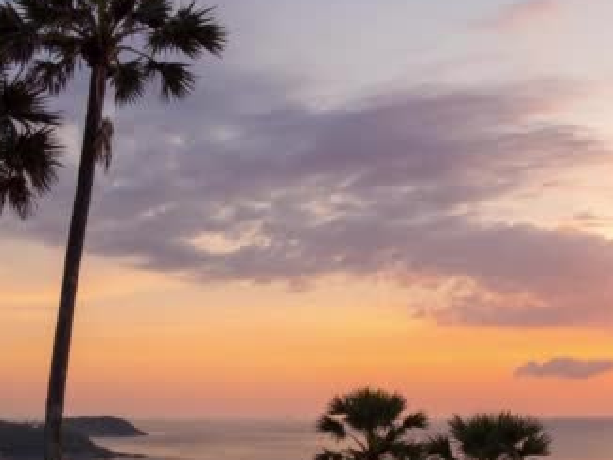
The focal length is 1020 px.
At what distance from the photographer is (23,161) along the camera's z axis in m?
24.2

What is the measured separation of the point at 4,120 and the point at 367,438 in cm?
1602

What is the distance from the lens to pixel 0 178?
24332 millimetres

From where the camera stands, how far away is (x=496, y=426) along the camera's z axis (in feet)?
93.0

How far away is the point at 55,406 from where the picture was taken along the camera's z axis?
832 inches

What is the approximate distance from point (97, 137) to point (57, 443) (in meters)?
6.71

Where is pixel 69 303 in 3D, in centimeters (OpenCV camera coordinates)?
(-508, 158, 2169)

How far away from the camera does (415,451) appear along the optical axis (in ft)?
106

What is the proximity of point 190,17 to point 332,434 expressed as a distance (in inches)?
622

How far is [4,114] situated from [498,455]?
15884 mm

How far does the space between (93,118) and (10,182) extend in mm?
3215

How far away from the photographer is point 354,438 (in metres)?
33.8

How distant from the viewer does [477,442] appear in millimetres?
28277

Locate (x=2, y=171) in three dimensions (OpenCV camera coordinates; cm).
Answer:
(-734, -142, 2442)

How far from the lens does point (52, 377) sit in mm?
21535

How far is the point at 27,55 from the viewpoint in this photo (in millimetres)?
22573

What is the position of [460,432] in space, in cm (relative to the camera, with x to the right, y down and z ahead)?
(427, 561, 2845)
